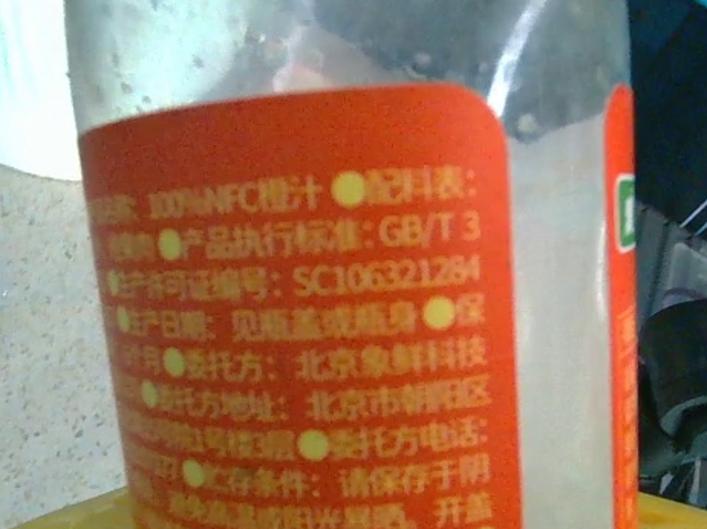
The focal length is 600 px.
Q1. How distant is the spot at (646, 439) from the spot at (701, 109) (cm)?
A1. The distance is about 36.2 cm.

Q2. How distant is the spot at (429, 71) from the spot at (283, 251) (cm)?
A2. The distance is about 1.7 cm.

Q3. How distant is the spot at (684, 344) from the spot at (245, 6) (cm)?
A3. The distance is about 36.3 cm.

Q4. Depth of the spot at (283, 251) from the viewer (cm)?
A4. 4.3 cm or so.

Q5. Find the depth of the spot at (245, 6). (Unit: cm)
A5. 4.8 cm from the camera.

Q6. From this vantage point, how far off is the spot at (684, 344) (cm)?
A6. The depth is 33.9 cm.

